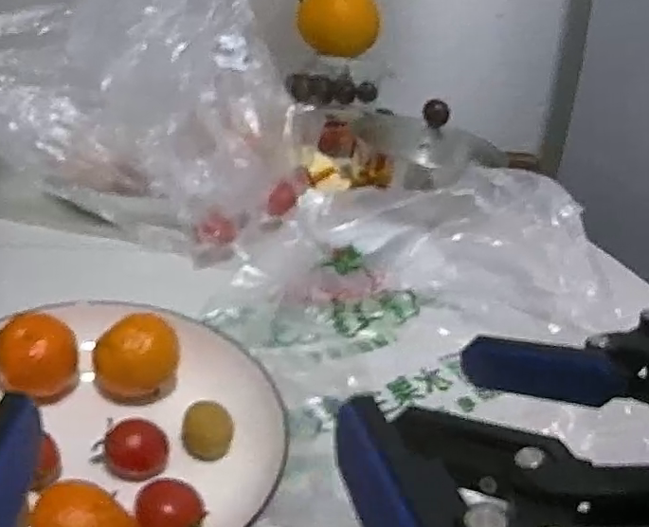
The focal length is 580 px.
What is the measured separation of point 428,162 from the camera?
0.52 m

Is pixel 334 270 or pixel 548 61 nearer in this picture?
pixel 334 270

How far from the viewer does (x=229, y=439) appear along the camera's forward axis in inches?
10.14

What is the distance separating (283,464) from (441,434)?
0.326ft

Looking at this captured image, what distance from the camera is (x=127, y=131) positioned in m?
0.40

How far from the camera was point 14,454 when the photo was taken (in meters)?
0.09

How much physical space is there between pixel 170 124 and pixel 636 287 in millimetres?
463

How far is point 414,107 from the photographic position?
0.89m

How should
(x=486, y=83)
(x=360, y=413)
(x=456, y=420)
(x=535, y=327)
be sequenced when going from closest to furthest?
1. (x=360, y=413)
2. (x=456, y=420)
3. (x=535, y=327)
4. (x=486, y=83)

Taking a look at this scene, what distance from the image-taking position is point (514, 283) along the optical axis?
419 mm

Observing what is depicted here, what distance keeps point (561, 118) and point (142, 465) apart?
105.9cm

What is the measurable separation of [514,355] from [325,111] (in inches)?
20.81

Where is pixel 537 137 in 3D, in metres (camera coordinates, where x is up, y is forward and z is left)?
(0.236, 1.064, -0.425)

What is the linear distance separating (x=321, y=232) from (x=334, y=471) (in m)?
0.16

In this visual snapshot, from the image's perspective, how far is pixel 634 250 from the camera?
0.72 meters

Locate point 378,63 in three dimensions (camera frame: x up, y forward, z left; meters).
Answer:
(0.234, 0.663, -0.072)

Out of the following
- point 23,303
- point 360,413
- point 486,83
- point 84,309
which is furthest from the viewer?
point 486,83

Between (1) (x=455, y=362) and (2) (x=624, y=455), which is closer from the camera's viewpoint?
(2) (x=624, y=455)

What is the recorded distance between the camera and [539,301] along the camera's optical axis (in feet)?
1.34

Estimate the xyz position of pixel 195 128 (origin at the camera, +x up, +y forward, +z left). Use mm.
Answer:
(100, 413, 93)

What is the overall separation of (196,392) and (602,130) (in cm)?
67.7

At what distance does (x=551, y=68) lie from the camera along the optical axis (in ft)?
3.27

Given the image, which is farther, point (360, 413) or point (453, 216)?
point (453, 216)
